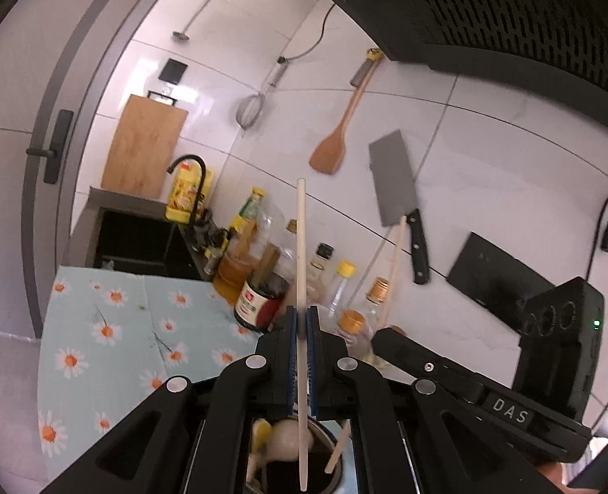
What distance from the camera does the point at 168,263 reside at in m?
0.905

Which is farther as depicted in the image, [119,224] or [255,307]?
[119,224]

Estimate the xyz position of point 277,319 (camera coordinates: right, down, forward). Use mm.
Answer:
(-55, 153, 516)

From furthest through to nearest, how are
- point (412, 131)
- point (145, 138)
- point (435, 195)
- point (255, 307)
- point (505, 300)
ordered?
point (145, 138) > point (255, 307) > point (412, 131) > point (435, 195) > point (505, 300)

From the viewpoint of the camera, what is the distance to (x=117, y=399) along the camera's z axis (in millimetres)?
228

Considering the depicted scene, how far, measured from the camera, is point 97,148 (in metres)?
0.636

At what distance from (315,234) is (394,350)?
451 millimetres

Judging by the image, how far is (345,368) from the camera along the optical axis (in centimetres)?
7.6

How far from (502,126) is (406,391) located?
0.460 meters

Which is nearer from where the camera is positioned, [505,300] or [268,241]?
[505,300]

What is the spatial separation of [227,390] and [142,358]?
37.6 centimetres

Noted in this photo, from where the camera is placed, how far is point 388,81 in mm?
475

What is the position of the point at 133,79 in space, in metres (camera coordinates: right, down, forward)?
(-0.604, -0.598, 0.591)

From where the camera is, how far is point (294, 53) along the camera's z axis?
0.784 meters

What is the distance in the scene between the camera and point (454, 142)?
0.364m

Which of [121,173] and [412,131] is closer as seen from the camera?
[412,131]

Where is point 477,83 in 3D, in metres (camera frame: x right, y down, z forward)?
(0.336, -0.319, 0.324)

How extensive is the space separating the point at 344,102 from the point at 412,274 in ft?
1.483

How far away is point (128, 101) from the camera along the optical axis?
612mm

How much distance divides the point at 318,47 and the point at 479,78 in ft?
1.946

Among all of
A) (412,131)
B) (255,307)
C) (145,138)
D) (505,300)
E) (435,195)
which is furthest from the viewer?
(145,138)

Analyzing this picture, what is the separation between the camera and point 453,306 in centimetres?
34.2

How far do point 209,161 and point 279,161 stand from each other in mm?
406
